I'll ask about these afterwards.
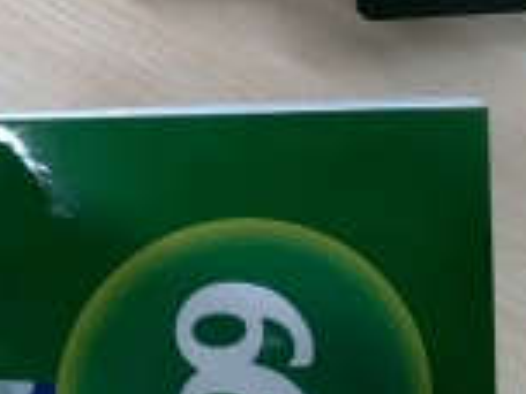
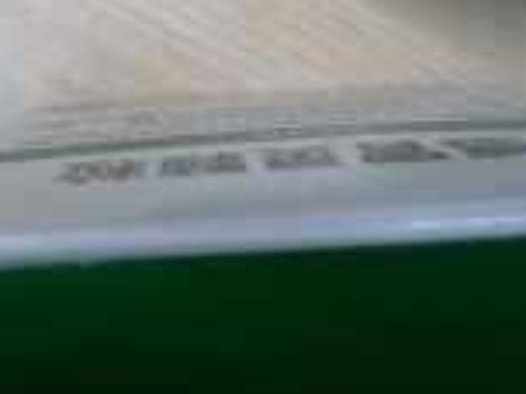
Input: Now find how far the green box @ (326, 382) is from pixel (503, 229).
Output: The distance is about 0.016 meters.
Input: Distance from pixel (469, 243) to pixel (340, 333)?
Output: Around 0.011 meters, point to point.
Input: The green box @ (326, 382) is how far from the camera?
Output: It's 0.055 meters away.
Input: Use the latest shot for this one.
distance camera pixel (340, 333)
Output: Pixel (340, 333) sits about 0.057 meters away.
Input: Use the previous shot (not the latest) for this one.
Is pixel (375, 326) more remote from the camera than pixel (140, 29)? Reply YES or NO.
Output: NO
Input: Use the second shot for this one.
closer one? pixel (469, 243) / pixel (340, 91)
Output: Pixel (469, 243) is closest.
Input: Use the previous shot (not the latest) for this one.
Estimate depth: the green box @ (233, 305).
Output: Roughly 0.110 meters from the viewpoint.
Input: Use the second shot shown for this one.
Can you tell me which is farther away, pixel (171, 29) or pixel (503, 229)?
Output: Pixel (171, 29) is the more distant one.
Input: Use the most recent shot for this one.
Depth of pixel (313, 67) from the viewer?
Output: Its depth is about 0.127 meters.
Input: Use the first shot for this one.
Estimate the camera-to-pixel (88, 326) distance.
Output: It's roughly 0.109 meters from the lens.
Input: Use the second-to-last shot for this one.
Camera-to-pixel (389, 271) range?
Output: Around 0.113 meters.
